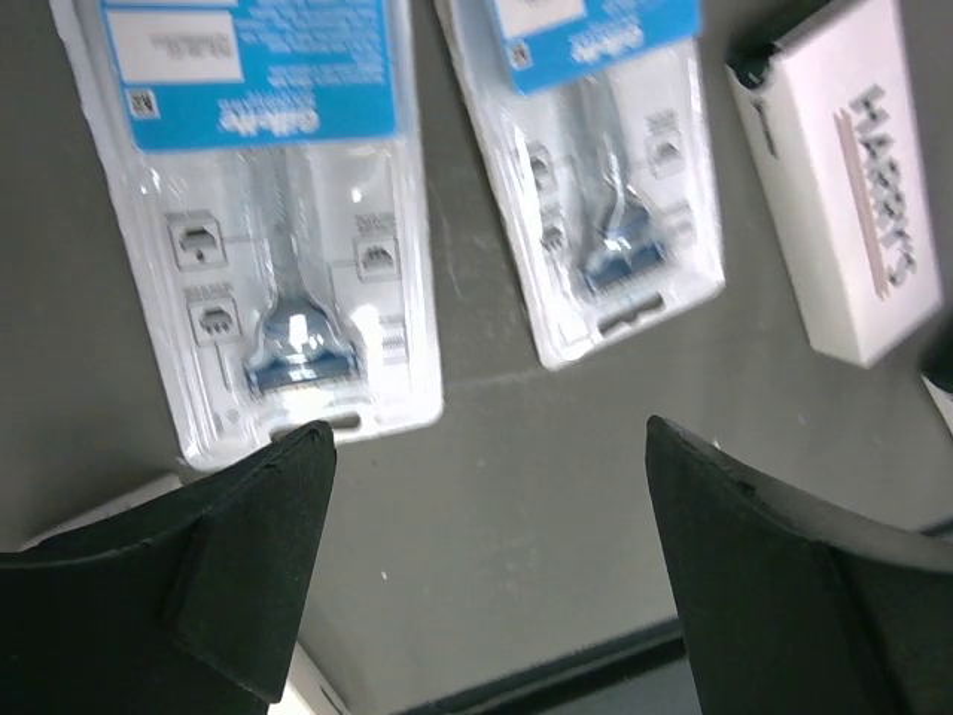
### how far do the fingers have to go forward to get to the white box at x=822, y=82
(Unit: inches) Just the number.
6.0

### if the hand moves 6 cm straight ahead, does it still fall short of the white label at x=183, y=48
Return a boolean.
true

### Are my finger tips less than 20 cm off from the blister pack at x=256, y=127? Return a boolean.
true

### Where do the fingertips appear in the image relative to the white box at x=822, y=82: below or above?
below

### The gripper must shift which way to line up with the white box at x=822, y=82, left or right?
right

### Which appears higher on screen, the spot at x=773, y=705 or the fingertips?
the fingertips

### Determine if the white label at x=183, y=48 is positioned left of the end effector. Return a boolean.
true

